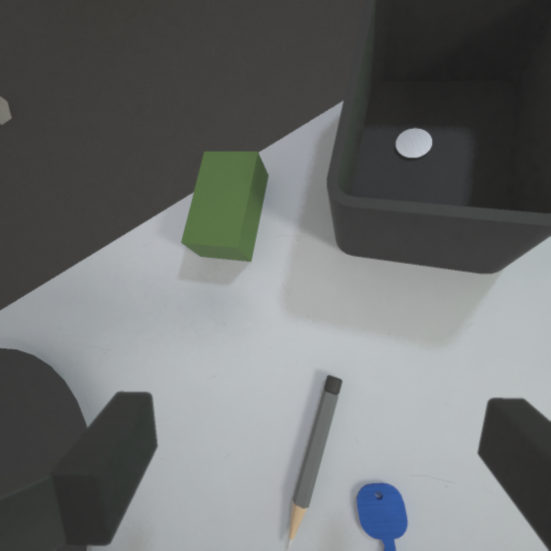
the block @ (226, 206) camera distance (centimeters)	21.4
deeper object, the pencil @ (314, 454) vs the coin @ (413, 144)	coin
farther one between the spot at (318, 148) and the key @ (382, 513)	spot at (318, 148)
camera-to-bin @ (471, 125) distance (centimeters)	21.6
